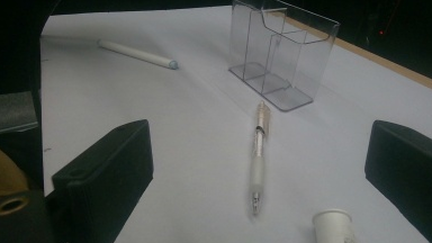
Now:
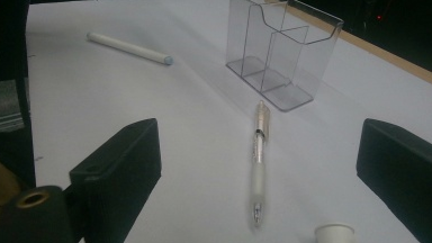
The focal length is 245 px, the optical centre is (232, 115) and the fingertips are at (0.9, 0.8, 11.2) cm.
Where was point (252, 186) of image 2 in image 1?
[251, 178]
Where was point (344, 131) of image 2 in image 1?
[345, 130]
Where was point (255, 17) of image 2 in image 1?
[256, 21]
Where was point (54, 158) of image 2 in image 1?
[61, 151]
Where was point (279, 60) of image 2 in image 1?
[279, 64]
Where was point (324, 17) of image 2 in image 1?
[321, 21]
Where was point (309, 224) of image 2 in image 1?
[308, 214]
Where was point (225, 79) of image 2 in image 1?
[227, 82]
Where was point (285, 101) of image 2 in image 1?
[285, 102]
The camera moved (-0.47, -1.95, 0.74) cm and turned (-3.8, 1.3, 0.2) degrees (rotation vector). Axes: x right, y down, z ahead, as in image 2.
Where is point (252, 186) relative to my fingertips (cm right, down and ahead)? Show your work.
Match in image 1: (251, 178)
Lens distortion: small
Corrected for the turn = (251, 178) rotated by (3.8, -1.3, -0.2) degrees = (245, 161)
Shift in y = 161 − 186 = -25 px
Pixels from centre = 161 − 115 = 46 px
Depth = (focal length × move down − pixels from centre × move ahead) / shift = (245 × (-1.95) − 46 × 0.74) / (-25) = (-477.75 − 34.04) / (-25) = -511.79 / (-25) = 20.5 cm
Right of the camera = (x − centre x) × depth / focal length = (252 − 232) × 20.5 / 245 = 1.7 cm
Down from the camera = (y − centre y) × depth / focal length = (186 − 115) × 20.5 / 245 = 5.9 cm
Offset = (right, down, depth) − fingertips = (1.7, 5.9, 20.5) − (0.9, 0.8, 11.2) = (0.8, 5.1, 9.3) cm
Is that point where the fingertips would close? no
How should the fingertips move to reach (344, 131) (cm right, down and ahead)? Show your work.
Match in image 1: (345, 130)
Lens distortion: small
Corrected for the turn = (345, 130) rotated by (3.8, -1.3, -0.2) degrees = (338, 113)
Shift in y = 113 − 131 = -18 px
Pixels from centre = 113 − 115 = -2 px
Depth = (focal length × move down − pixels from centre × move ahead) / shift = (245 × (-1.95) − (-2) × 0.74) / (-18) = (-477.75 − (-1.48)) / (-18) = -476.27 / (-18) = 26.5 cm
Right of the camera ≈ 12.3 cm
Down from the camera ≈ 1.7 cm
Offset = (right, down, depth) − fingertips = (12.3, 1.7, 26.5) − (0.9, 0.8, 11.2) = (11.4, 0.9, 15.3) cm
Is that point where the fingertips would close? no
